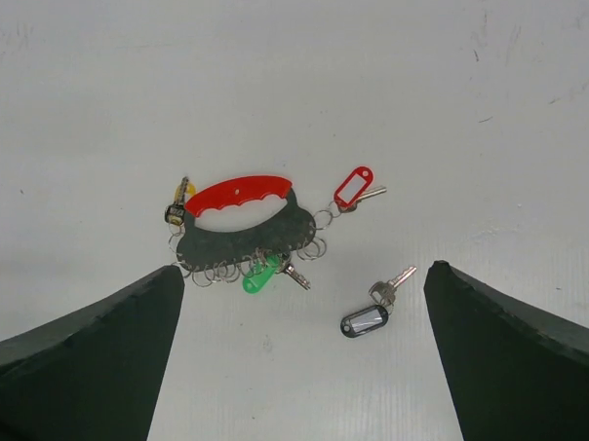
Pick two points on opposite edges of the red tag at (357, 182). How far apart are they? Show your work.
Physical size ≈ 4.9 cm
Edges: (337, 205), (369, 169)
Size in the image = √((369 - 337)² + (205 - 169)²) = 48 px
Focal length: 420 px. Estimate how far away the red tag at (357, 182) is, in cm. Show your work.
Depth = focal length × physical size / size in the image = 420 × 4.9 / 48 = 42.9 cm
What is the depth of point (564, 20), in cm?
41.6
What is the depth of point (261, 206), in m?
0.45
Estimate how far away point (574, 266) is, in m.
0.39
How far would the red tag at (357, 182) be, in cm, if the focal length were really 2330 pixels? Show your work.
Depth = focal length × physical size / size in the image = 2330 × 4.9 / 48 = 237.9 cm
